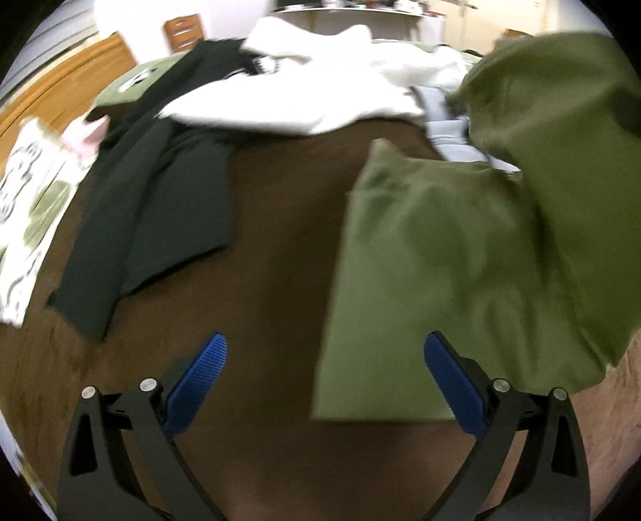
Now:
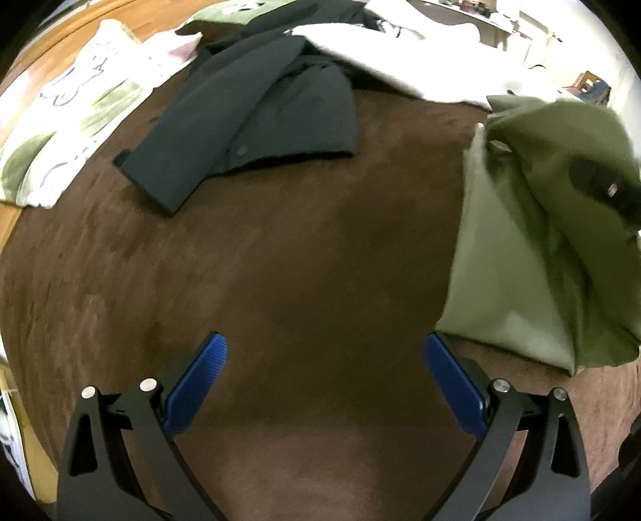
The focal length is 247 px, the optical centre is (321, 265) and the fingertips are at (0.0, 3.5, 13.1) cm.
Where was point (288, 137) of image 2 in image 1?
[165, 248]
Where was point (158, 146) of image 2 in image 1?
[74, 283]
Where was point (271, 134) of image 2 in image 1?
[152, 248]
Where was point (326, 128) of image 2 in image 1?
[197, 225]
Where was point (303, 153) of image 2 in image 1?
[181, 260]
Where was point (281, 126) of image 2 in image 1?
[157, 237]
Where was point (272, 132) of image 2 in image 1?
[152, 246]
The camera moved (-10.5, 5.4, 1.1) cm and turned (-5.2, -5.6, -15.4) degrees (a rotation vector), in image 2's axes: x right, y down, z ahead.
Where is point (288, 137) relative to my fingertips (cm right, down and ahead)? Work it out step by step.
Same point in image 1: (165, 248)
Lens distortion: too large to triangulate
Estimated depth ≈ 24.5 cm
Right of the camera ≈ -3.7 cm
Down from the camera ≈ -14.1 cm
Offset = (right, down, depth) - fingertips = (-3.7, -14.1, 24.5) - (0.0, 3.5, 13.1) = (-3.7, -17.6, 11.4) cm
Would the fingertips close on that exact spot? no
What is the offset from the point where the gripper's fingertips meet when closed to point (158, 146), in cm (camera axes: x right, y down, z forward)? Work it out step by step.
Same point in image 1: (74, 283)
Lens distortion: too large to triangulate
Estimated depth ≈ 20.8 cm
Right of the camera ≈ -18.2 cm
Down from the camera ≈ -13.2 cm
Offset = (right, down, depth) - fingertips = (-18.2, -13.2, 20.8) - (0.0, 3.5, 13.1) = (-18.2, -16.7, 7.7) cm
Would the fingertips close on that exact spot? no
